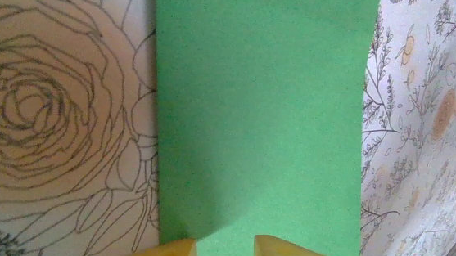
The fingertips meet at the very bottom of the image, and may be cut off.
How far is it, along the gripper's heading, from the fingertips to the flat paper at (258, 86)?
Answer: Around 19 mm to go.
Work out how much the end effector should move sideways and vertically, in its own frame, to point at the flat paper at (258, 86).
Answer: Move 9 mm to the right and 45 mm up.
